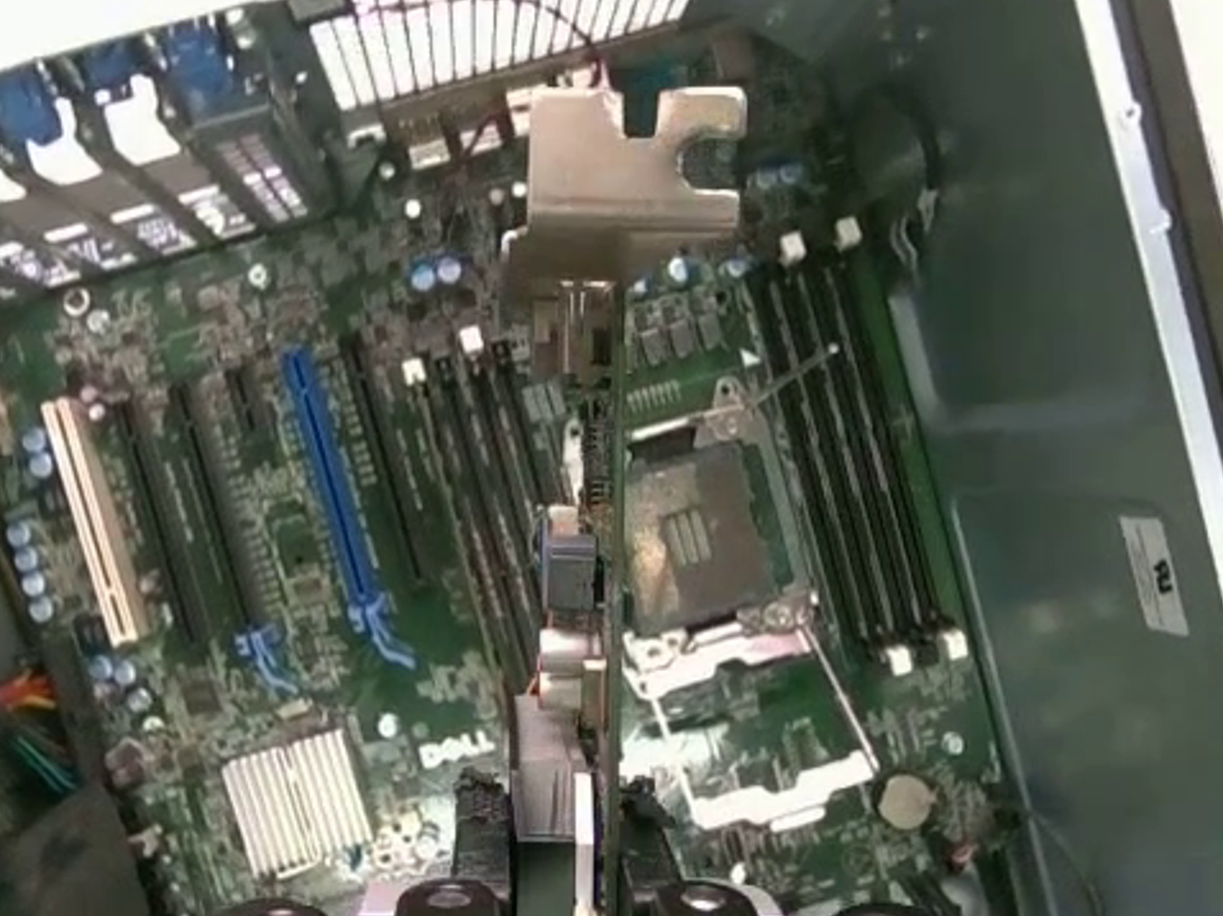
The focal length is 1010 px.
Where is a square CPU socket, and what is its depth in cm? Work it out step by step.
Position in the image: (697, 546)
Edge pixels: (669, 459), (708, 623)
Size in the image = √((708 − 669)² + (623 − 459)²) = 169 px
Actual size ≈ 6.0 cm
Depth = focal length × actual size ÷ size in the image = 1010 × 6.0 ÷ 169 = 35.9 cm
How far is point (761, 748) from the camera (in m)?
0.363
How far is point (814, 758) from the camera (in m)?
0.363
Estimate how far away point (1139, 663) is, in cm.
26.1
